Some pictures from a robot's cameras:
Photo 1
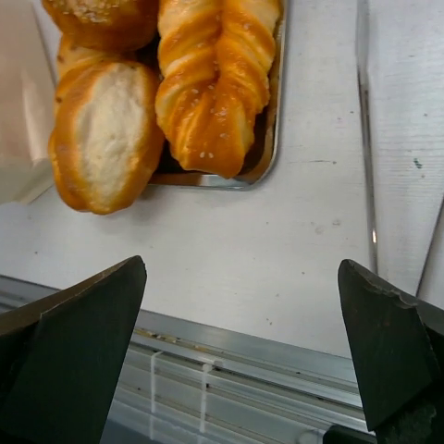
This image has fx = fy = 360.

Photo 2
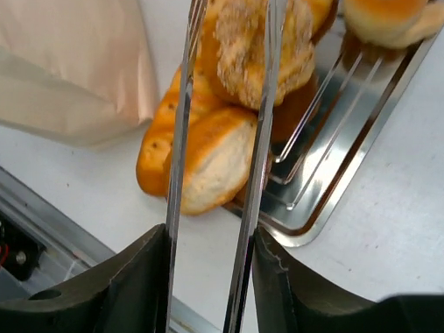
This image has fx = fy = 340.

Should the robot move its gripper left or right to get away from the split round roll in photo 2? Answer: Left
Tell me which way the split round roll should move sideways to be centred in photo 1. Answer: Right
